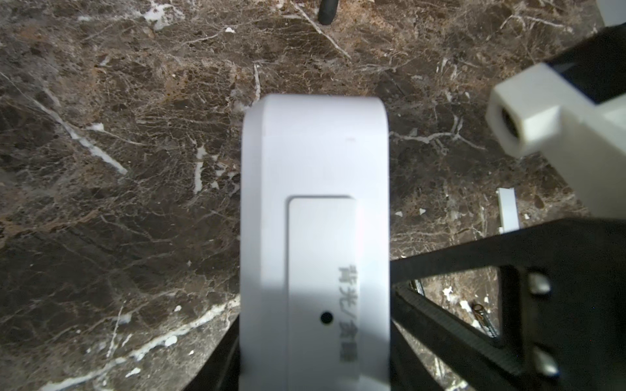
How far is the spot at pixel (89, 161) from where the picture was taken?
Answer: 17.0 centimetres.
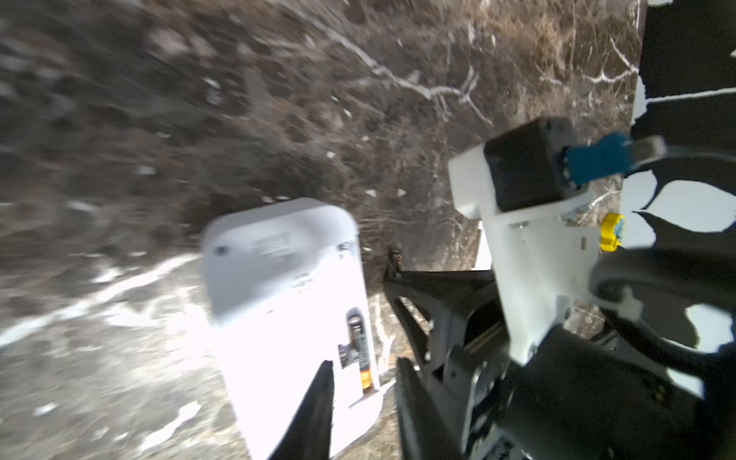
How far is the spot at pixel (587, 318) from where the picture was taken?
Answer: 43.3 centimetres.
